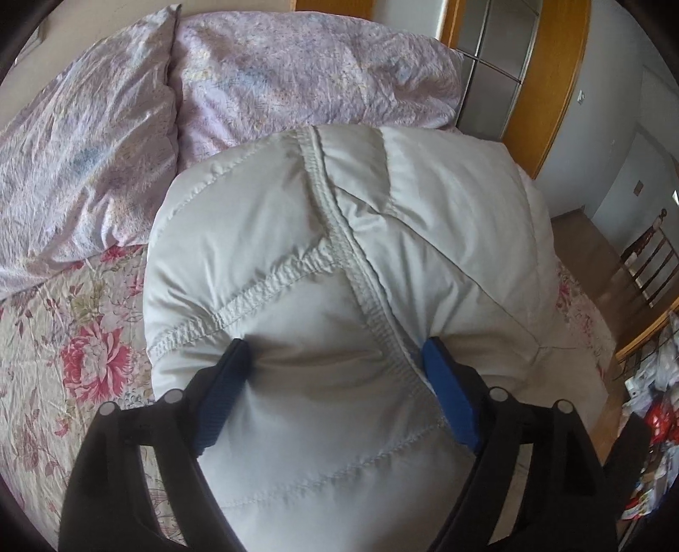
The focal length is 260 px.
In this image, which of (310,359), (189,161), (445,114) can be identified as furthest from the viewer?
(445,114)

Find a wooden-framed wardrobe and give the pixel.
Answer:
(548, 85)

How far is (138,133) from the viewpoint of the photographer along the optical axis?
0.227 meters

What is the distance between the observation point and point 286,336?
110mm

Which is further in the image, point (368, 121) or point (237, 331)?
point (368, 121)

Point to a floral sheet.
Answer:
[77, 340]

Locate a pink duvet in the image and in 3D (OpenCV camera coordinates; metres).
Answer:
(255, 85), at (-0.109, -0.252, 0.262)

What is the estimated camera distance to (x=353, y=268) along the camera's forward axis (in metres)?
0.114

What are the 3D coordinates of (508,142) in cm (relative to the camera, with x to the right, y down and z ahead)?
(98.6, -77.8, 111.9)

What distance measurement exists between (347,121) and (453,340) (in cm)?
33.8

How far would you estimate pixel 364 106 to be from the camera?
12.62 inches

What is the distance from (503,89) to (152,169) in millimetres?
1519

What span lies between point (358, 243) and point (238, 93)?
0.993ft

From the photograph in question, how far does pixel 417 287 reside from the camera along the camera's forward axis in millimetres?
113

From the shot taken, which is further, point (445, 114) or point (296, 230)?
point (445, 114)

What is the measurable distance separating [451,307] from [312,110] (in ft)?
1.045

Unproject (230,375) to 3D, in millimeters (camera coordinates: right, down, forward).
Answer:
(-41, 38, 89)

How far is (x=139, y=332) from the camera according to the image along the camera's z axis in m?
0.214

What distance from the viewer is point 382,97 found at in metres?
0.321

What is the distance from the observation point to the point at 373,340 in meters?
0.111
